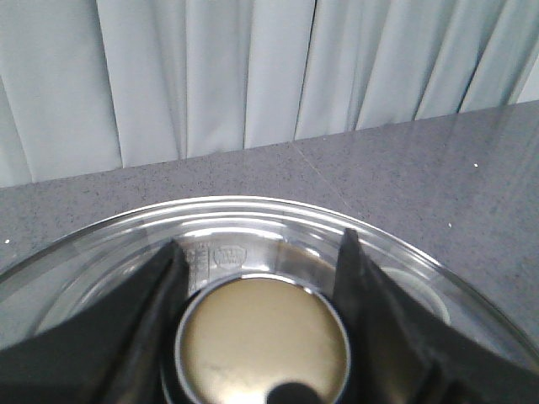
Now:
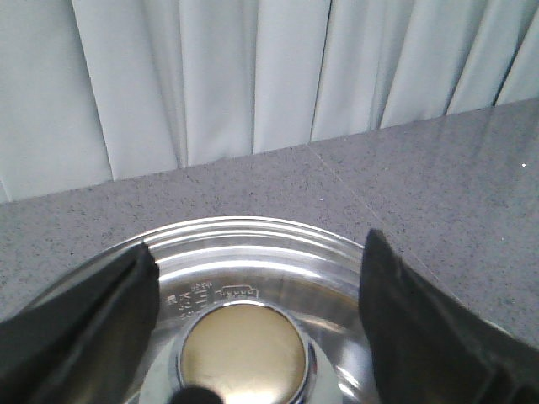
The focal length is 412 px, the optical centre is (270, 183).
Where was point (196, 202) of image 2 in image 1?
[194, 188]
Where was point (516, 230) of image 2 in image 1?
[462, 218]
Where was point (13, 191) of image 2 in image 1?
[37, 174]
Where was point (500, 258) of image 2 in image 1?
[445, 240]
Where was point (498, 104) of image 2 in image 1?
[461, 112]
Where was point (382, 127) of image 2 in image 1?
[357, 129]
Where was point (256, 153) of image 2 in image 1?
[246, 148]
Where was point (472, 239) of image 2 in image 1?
[424, 224]
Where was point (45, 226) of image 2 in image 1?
[65, 204]
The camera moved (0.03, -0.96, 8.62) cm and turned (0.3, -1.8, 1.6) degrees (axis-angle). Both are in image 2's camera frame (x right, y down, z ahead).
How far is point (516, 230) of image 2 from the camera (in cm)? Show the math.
In image 1: (462, 218)
Lens distortion: small
With the camera's turn undone = (462, 218) rotated by (-0.3, 1.8, -1.6) degrees = (479, 215)
Shift in x = 479 − 516 = -37 px
Pixels from centre = 479 − 270 = 209 px
Depth = (focal length × move right − pixels from centre × move ahead) ÷ shift = (412 × 0.03 − 209 × 8.62) ÷ (-37) = (12.36 − 1801.58) ÷ (-37) = -1789.22 ÷ (-37) = 48.4 cm
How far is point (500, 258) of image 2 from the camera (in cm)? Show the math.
In image 1: (445, 240)
Lens distortion: small
With the camera's turn undone = (445, 240) rotated by (-0.3, 1.8, -1.6) degrees = (462, 238)
Shift in x = 462 − 500 = -38 px
Pixels from centre = 462 − 270 = 192 px
Depth = (focal length × move right − pixels from centre × move ahead) ÷ shift = (412 × 0.03 − 192 × 8.62) ÷ (-38) = (12.36 − 1655.04) ÷ (-38) = -1642.68 ÷ (-38) = 43.2 cm
